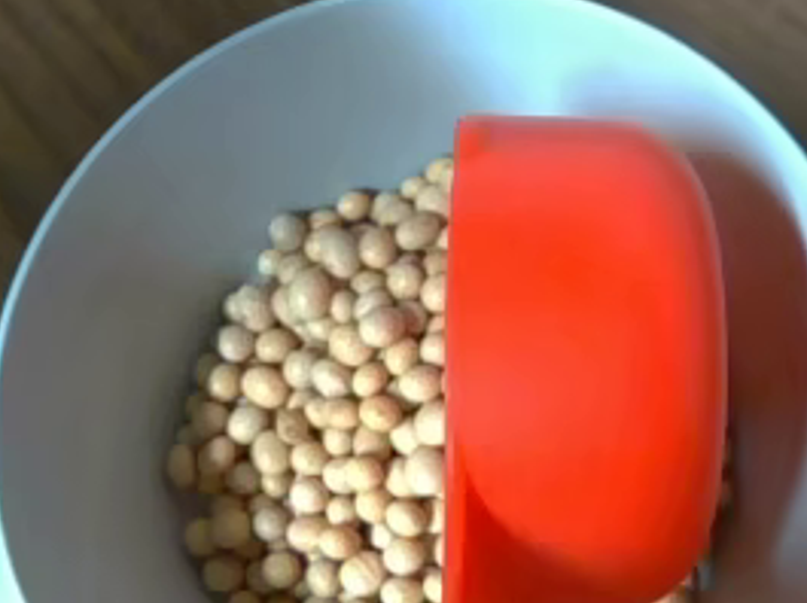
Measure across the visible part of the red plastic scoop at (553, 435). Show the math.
Actual size: about 2.8 cm
Edges: (449, 434), (720, 439)
Apparent size = sqrt((720 - 449)^2 + (439 - 434)^2) = 271 px
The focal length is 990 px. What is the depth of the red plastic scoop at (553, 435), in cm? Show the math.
Distance from the camera = focal length * actual size / apparent size = 990 * 2.8 / 271 = 10.2 cm
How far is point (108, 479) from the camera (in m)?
0.154
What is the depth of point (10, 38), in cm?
25.3
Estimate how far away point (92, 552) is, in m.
0.146
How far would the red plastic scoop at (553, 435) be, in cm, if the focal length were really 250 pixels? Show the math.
Distance from the camera = focal length * actual size / apparent size = 250 * 2.8 / 271 = 2.6 cm
